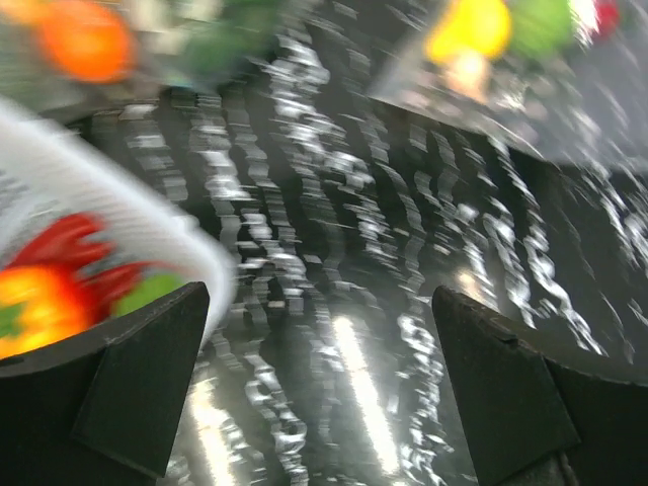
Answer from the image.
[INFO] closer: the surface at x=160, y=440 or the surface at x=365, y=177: surface at x=160, y=440
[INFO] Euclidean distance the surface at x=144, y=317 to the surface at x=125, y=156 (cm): 36
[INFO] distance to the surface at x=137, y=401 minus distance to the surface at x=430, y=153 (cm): -36
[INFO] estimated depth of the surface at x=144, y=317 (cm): 11
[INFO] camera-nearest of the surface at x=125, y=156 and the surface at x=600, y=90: surface at x=125, y=156
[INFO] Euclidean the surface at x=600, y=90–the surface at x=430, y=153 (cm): 26
